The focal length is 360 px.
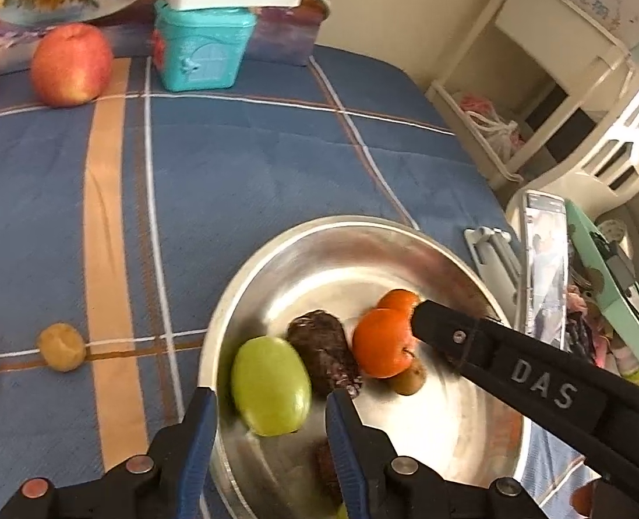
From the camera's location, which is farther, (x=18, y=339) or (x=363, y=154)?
(x=363, y=154)

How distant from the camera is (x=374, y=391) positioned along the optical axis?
8.22 inches

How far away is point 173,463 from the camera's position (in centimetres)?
6.5

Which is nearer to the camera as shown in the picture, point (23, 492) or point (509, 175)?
point (23, 492)

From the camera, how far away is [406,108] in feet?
1.40

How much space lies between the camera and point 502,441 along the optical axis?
210mm

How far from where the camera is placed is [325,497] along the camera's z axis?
0.532 feet

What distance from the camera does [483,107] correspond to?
1.595 feet

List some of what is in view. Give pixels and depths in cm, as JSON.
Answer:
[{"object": "steel bowl", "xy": [261, 265], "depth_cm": 18.6}, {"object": "green jujube", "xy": [269, 384], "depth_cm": 15.5}, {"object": "teal box", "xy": [201, 45], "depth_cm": 25.1}, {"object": "small brown fruit", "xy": [63, 346], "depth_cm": 13.4}]

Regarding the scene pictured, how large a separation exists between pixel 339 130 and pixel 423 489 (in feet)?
1.04

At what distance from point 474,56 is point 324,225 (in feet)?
1.61

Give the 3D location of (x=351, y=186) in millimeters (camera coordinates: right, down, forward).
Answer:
(27, -59, 288)

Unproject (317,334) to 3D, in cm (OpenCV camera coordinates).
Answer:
(-0.1, 3.8, 17.9)

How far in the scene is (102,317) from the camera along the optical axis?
165 millimetres

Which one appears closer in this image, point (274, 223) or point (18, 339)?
point (18, 339)

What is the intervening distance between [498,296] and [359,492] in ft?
0.92

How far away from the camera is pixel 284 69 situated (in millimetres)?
365
